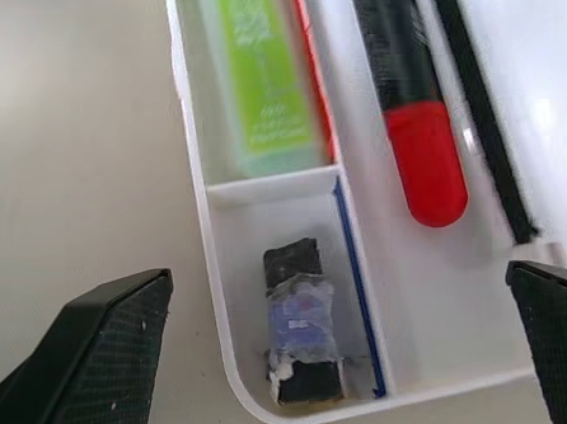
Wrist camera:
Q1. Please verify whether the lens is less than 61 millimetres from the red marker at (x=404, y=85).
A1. Nope

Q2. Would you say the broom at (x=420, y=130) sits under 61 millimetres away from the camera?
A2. I can't see the broom here.

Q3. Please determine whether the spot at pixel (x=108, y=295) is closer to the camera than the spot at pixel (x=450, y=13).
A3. Yep

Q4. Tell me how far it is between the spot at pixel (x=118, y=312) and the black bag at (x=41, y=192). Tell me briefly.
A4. I can't find the black bag in this picture.

